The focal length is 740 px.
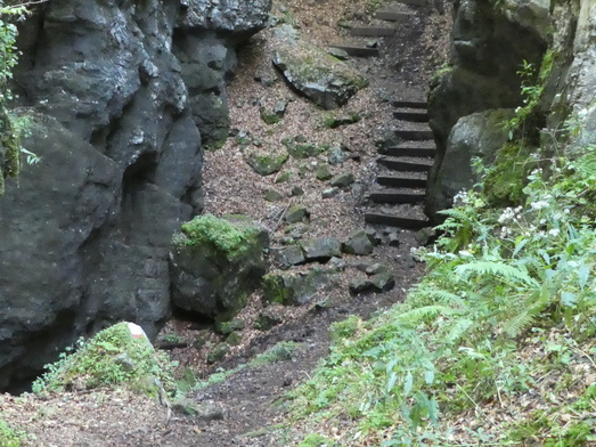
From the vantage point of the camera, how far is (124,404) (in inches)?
304

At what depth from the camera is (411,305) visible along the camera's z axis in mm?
8299

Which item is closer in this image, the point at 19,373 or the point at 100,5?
the point at 19,373

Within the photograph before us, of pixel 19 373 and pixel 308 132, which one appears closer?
pixel 19 373

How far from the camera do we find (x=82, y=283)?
11210 mm

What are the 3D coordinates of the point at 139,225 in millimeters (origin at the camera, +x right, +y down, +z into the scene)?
(-2986, 33, 13673)

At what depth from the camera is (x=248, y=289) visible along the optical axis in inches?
538

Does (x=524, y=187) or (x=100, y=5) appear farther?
(x=100, y=5)

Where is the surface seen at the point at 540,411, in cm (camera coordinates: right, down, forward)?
(133, 103, 437)

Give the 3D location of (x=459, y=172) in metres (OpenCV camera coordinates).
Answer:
(2.88, -0.94, 13.69)

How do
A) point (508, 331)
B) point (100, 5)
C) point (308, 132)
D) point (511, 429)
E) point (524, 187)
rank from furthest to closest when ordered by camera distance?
point (308, 132) > point (100, 5) > point (524, 187) > point (508, 331) > point (511, 429)

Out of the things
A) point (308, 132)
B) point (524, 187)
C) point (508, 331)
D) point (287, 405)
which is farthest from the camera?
point (308, 132)

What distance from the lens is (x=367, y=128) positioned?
18.2 meters

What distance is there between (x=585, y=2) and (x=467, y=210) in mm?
2845

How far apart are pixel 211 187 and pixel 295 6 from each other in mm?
6910

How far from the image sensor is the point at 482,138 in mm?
13346

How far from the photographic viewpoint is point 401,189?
16.4 metres

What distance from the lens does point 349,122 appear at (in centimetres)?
1833

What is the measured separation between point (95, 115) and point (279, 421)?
6.94 metres

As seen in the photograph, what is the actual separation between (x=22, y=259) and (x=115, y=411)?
3.35 meters

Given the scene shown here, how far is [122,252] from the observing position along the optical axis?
42.7ft

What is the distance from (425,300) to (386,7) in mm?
15090

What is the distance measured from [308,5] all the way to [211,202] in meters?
7.72
